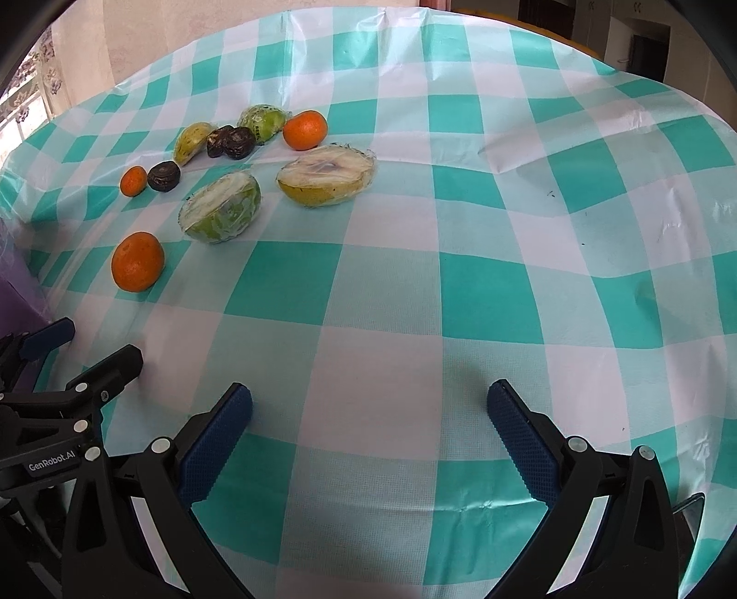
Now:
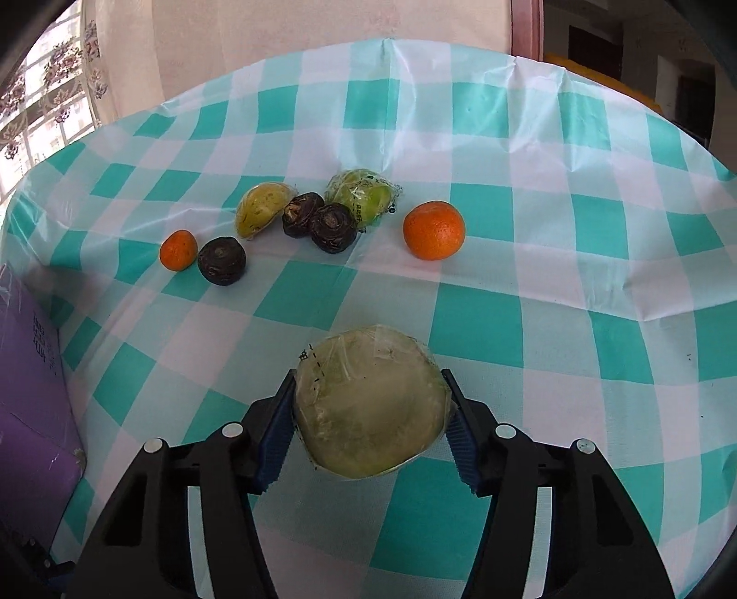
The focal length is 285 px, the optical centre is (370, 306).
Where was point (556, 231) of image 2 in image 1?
[411, 121]
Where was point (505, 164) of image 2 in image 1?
[375, 84]
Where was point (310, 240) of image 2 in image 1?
[225, 155]
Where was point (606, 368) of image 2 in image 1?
[442, 193]
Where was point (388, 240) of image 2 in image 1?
[278, 146]
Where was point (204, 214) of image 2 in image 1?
[153, 157]
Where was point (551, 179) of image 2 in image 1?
[412, 88]
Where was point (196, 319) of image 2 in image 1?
[145, 214]
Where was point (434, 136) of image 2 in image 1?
[320, 75]
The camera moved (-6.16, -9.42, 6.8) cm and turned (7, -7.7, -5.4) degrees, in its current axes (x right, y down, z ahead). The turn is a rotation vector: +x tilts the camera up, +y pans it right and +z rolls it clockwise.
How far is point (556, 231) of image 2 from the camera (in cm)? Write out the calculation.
Same point in image 1: (411, 121)
Lens distortion: too large to triangulate
Depth by eye ≈ 19.7 cm
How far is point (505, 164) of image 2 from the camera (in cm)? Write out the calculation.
Same point in image 1: (375, 84)
Lens distortion: too large to triangulate
Depth by eye ≈ 22.3 cm
